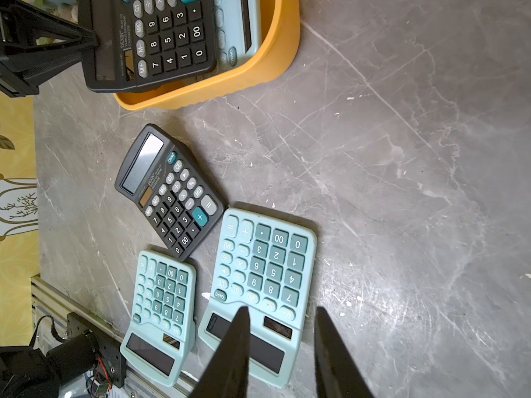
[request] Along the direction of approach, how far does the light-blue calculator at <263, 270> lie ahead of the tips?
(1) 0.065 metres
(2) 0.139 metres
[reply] 2
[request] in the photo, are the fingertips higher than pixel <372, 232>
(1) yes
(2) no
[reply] 2
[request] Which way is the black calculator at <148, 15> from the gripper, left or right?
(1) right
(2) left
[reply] 2
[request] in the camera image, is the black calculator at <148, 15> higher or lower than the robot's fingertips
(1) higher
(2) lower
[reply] 1
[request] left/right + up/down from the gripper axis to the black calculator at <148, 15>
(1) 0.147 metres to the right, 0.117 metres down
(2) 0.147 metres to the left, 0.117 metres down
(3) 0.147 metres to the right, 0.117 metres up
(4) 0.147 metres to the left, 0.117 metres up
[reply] 4
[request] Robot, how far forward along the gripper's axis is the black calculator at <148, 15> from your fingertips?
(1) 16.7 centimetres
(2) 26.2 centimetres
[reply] 2
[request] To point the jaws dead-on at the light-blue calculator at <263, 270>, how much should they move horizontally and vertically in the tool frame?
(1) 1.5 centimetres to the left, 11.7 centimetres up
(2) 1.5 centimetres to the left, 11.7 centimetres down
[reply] 2
